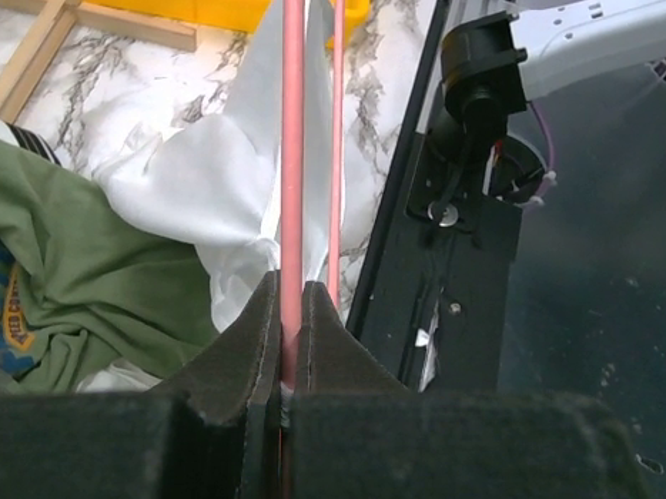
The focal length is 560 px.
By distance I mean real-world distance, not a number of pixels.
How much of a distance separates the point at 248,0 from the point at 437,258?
33.1cm

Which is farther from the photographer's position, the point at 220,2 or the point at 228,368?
the point at 220,2

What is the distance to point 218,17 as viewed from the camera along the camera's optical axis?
0.602 m

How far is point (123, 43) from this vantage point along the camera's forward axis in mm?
582

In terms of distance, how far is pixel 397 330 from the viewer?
483 mm

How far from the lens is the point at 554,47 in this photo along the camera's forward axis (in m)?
0.436

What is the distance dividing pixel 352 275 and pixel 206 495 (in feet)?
1.473

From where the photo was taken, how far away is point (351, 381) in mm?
81

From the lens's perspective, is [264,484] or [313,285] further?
[313,285]

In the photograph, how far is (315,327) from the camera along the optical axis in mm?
105

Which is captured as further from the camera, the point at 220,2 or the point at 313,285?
the point at 220,2

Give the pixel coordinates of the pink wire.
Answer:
[291, 86]

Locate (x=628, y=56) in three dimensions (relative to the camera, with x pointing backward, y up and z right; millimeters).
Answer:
(-437, 154, 235)

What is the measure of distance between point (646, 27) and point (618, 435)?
47.6 centimetres

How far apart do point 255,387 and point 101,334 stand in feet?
1.135

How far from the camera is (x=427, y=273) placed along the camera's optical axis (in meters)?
0.514

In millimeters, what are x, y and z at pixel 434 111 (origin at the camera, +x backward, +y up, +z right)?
(-616, 153, 113)

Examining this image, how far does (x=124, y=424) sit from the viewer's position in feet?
0.110
